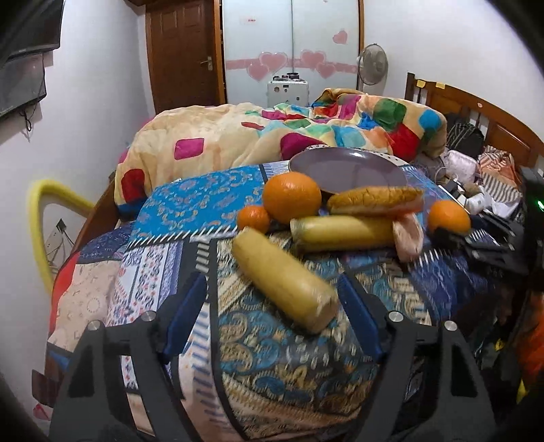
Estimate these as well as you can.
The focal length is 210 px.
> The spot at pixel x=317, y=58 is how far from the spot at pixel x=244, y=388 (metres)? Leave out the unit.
2.401
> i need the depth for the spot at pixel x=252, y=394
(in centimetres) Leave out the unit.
10.4
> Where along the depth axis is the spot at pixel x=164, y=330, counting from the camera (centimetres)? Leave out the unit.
6.4
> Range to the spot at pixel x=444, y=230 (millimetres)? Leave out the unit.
177
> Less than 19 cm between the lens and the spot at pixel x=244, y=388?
yes
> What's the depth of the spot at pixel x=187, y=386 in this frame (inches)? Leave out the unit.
4.1
